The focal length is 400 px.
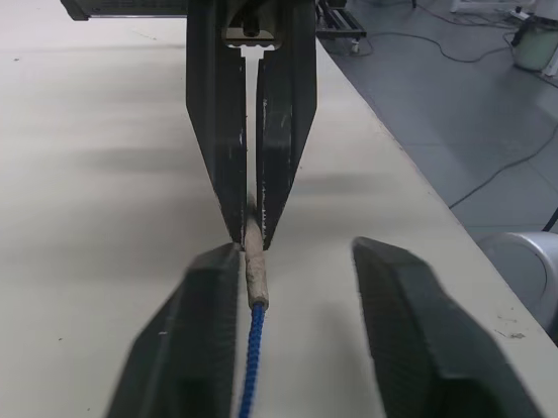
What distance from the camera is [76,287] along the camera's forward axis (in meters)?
0.112

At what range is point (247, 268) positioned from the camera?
0.103 m

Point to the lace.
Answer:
(255,270)

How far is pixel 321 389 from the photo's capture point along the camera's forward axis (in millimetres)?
89

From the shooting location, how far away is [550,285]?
28.5cm

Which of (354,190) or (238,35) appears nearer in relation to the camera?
(238,35)

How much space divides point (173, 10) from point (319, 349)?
10.4 cm

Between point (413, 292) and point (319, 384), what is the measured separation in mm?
35

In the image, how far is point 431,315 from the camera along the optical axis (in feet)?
0.215

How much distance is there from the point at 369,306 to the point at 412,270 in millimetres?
14

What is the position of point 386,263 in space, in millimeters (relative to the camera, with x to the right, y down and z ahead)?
(21, 10, 78)

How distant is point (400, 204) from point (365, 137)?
48mm

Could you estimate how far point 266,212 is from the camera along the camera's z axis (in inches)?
4.06

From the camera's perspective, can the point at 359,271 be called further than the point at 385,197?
No

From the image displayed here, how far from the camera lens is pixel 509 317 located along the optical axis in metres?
0.116

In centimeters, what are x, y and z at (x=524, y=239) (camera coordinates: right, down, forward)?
(18.0, 2.3, 29.8)

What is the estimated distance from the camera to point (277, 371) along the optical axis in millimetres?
92

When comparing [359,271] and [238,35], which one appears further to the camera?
[238,35]
